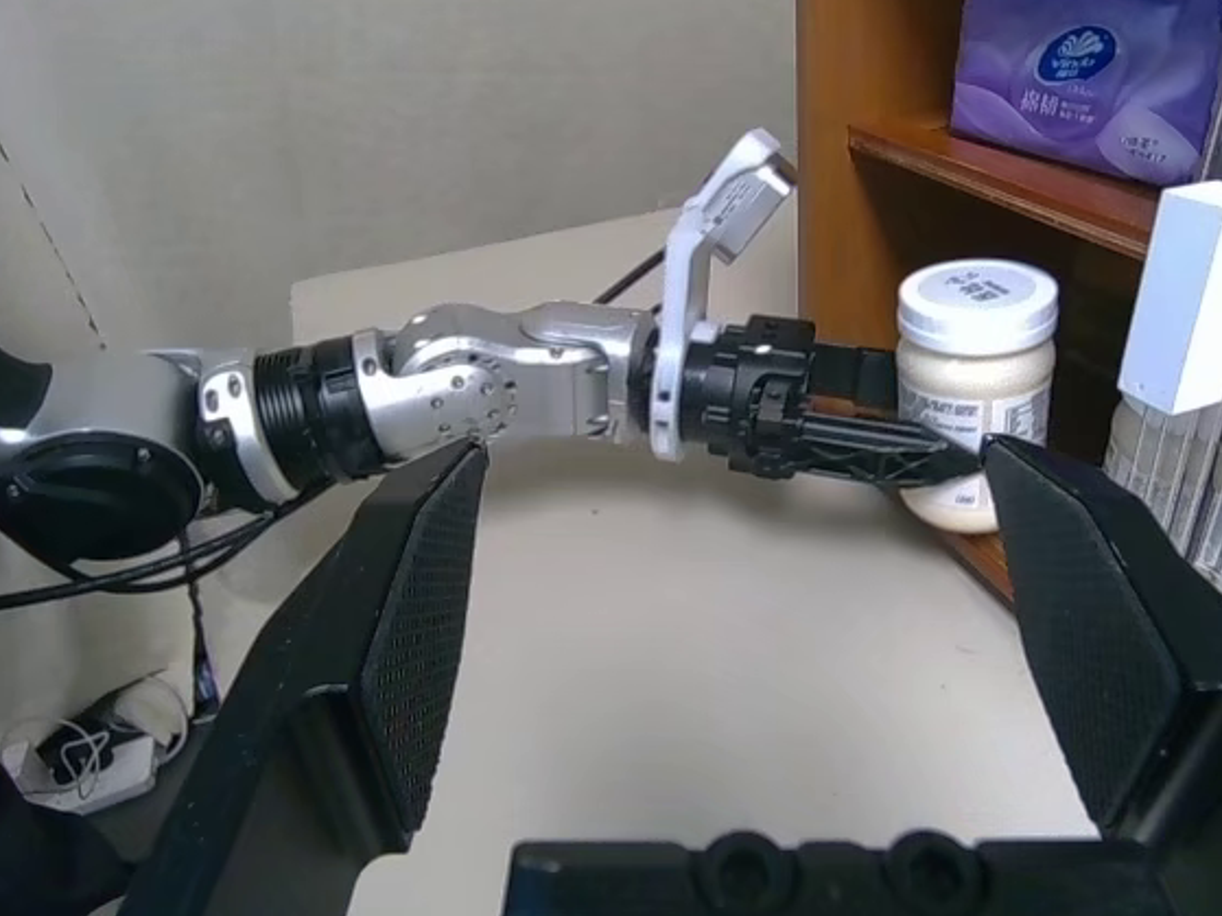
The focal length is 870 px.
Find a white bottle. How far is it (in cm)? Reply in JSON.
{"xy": [978, 320], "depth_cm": 28.4}
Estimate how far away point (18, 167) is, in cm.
80.2
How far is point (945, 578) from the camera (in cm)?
34.9
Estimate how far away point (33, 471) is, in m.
0.28
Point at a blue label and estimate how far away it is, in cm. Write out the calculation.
Location: (1081, 51)
Edge pixels: (1041, 54), (1115, 54)
Size in the image = 1115 - 1041 = 74 px
Physical size ~ 2.4 cm
Distance from the camera = focal length * physical size / size in the image = 870 * 2.4 / 74 = 28.2 cm
